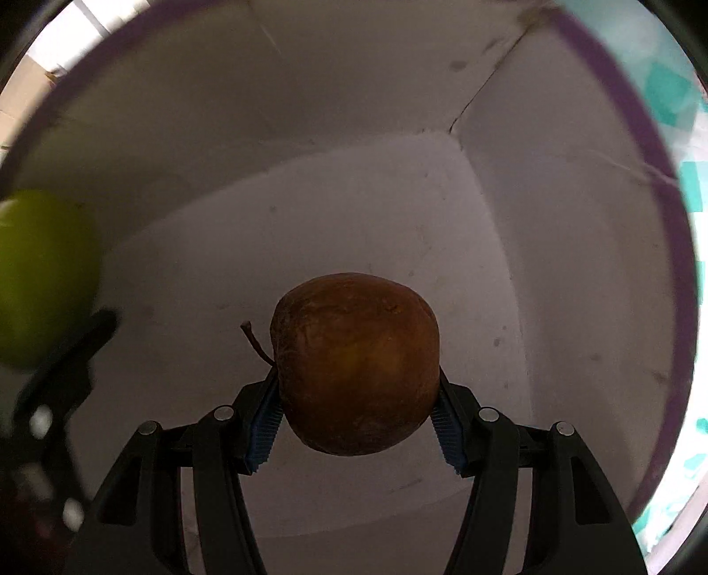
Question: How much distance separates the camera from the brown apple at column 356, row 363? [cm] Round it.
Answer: 7 centimetres

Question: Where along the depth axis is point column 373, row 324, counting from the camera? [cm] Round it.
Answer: 7 centimetres

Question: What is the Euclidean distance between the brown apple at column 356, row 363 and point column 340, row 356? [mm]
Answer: 5 millimetres

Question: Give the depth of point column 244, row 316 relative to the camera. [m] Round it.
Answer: 0.14 metres

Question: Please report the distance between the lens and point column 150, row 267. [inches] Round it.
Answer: 5 inches

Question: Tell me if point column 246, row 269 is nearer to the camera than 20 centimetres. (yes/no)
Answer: Yes

